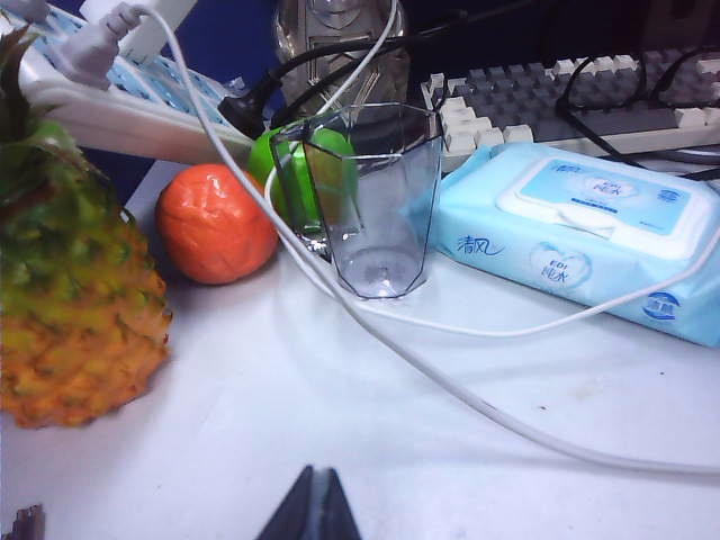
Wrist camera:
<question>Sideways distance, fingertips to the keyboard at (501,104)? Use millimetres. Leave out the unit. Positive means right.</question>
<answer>+123</answer>
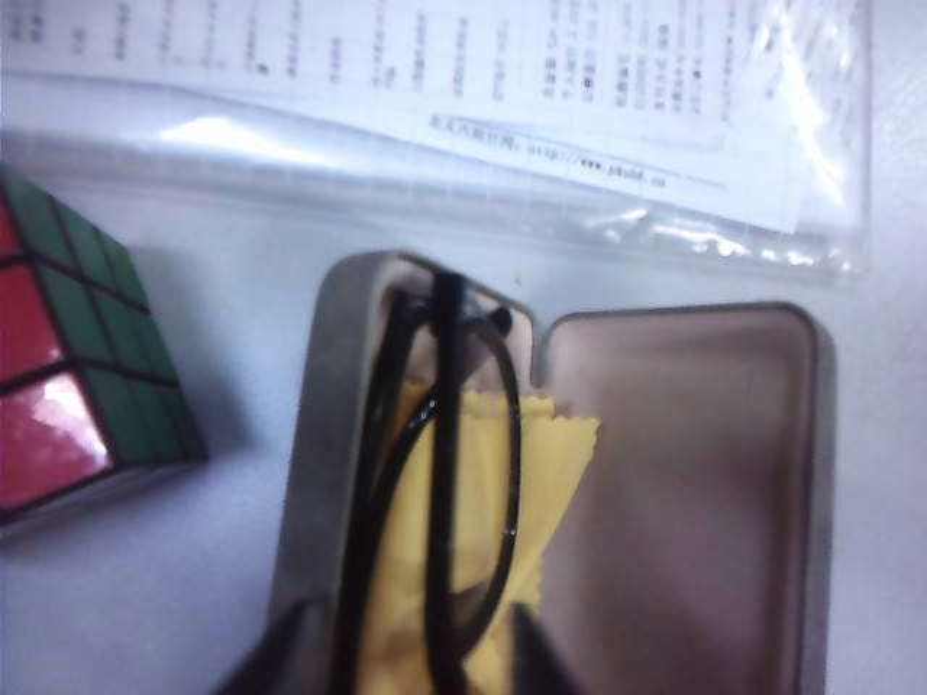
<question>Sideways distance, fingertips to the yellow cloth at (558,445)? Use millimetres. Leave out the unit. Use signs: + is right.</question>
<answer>+27</answer>
